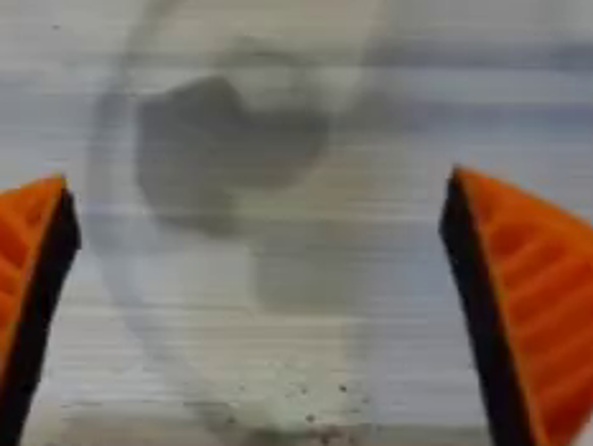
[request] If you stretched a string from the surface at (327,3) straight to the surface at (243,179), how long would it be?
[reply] 7.1 centimeters
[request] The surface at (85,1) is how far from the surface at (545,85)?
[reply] 16.8 centimeters
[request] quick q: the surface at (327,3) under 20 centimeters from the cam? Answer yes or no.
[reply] no
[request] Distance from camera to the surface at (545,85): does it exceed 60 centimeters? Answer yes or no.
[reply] no
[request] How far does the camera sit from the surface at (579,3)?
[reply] 33.0 centimeters
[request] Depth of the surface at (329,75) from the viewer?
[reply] 33.5 centimeters
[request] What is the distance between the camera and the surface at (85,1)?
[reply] 32.6 centimeters
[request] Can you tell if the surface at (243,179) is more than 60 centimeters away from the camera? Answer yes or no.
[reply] no
